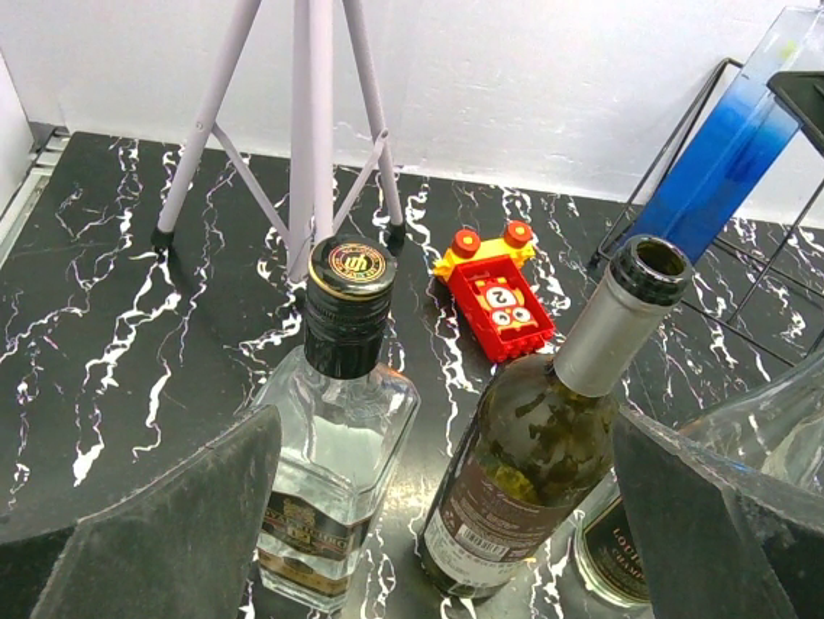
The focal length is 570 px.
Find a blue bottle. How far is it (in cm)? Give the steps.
Pixel: (747, 129)
Opposite edges: (721, 98), (785, 145)
Apparent size = √((785 - 721)² + (145 - 98)²) = 79 px
Actual size ≈ 7.7 cm
Depth = focal length × actual size / apparent size = 570 × 7.7 / 79 = 55.6 cm
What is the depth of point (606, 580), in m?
0.405
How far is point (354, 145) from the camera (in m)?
0.684
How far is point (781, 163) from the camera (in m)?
0.789
